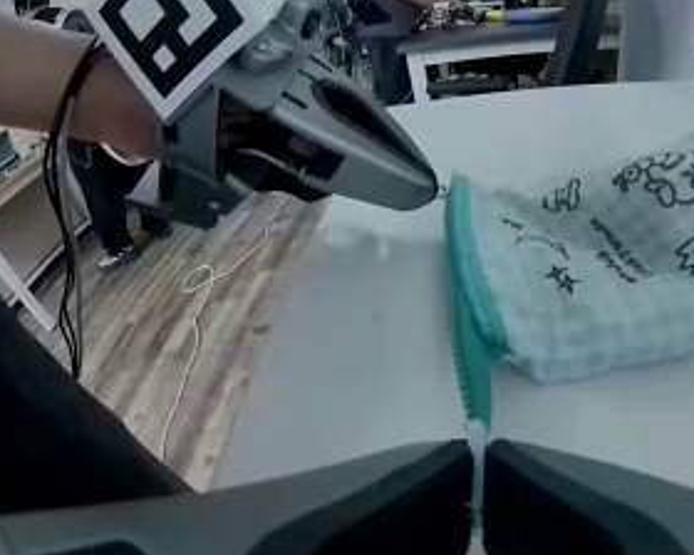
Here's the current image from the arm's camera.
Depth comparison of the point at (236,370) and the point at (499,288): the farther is the point at (236,370).
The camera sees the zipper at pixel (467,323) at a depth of fifteen centimetres.
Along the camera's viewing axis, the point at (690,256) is eleven centimetres out.
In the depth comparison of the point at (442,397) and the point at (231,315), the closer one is the point at (442,397).
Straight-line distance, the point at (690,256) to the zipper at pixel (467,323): eleven centimetres.
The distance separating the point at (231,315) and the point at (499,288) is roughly one hundred fifty-eight centimetres.
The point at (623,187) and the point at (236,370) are one hundred thirty-eight centimetres apart.
